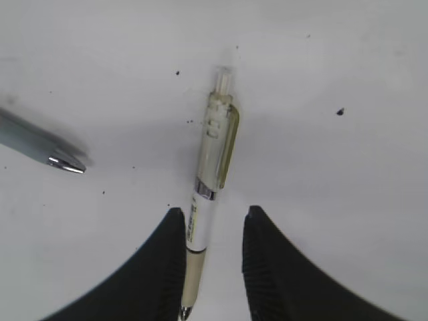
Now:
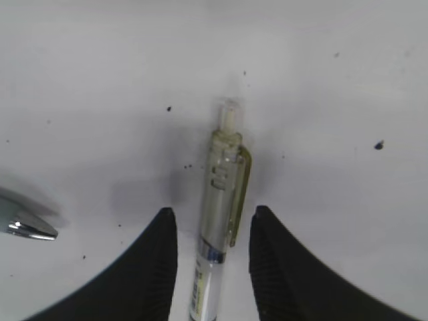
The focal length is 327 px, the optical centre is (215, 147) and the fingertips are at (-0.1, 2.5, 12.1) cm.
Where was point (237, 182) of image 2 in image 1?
[228, 134]
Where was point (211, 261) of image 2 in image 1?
[204, 197]
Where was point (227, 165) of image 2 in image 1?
[220, 119]
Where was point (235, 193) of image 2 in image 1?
[226, 144]
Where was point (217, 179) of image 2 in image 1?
[212, 130]
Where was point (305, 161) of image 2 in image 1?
[281, 121]
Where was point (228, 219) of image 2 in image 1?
[219, 163]
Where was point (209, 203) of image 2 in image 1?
[204, 149]
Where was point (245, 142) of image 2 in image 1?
[234, 102]
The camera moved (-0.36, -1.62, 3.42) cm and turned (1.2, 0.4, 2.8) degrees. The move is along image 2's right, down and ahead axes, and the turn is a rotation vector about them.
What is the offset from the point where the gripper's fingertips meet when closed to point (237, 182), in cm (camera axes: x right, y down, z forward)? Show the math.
Match in image 1: (228, 134)
Lens distortion: small
With the camera's turn undone = (228, 134) rotated by (-1.2, -0.4, -2.8) degrees = (225, 140)
Shift in y = 140 - 182 = -42 px
Pixels from centre = 140 - 147 = -7 px
Depth = (focal length × move down - pixels from centre × move ahead) / shift = (327 × (-1.62) - (-7) × 3.42) / (-42) = (-529.74 - (-23.94)) / (-42) = -505.8 / (-42) = 12.0 cm
Right of the camera = (x - centre x) × depth / focal length = (237 - 215) × 12.0 / 327 = 0.8 cm
Down from the camera = (y - centre y) × depth / focal length = (182 - 147) × 12.0 / 327 = 1.3 cm
Offset = (right, down, depth) - fingertips = (0.8, 1.3, 12.0) - (-0.1, 2.5, 12.1) = (0.9, -1.2, -0.1) cm
Would closing now pinch that exact spot? maybe
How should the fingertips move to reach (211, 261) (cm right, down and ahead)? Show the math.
Match in image 1: (204, 197)
Lens distortion: small
With the camera's turn undone = (204, 197) rotated by (-1.2, -0.4, -2.8) degrees = (204, 205)
Shift in y = 205 - 261 = -56 px
Pixels from centre = 205 - 147 = 58 px
Depth = (focal length × move down - pixels from centre × move ahead) / shift = (327 × (-1.62) - 58 × 3.42) / (-56) = (-529.74 - 198.36) / (-56) = -728.1 / (-56) = 13.0 cm
Right of the camera = (x - centre x) × depth / focal length = (211 - 215) × 13.0 / 327 = -0.2 cm
Down from the camera = (y - centre y) × depth / focal length = (261 - 147) × 13.0 / 327 = 4.5 cm
Offset = (right, down, depth) - fingertips = (-0.2, 4.5, 13.0) - (-0.1, 2.5, 12.1) = (-0.1, 2.0, 0.9) cm
Would closing now pinch that exact spot? no
